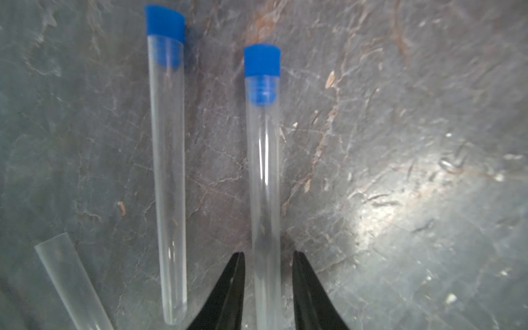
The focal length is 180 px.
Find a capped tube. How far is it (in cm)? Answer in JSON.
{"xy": [264, 176], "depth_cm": 9.2}
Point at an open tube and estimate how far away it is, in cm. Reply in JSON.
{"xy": [69, 274], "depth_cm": 13.4}
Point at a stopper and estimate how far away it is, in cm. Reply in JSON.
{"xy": [261, 62], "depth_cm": 7.9}
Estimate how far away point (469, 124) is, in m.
0.076
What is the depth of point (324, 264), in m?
0.097
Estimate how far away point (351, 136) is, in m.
0.085
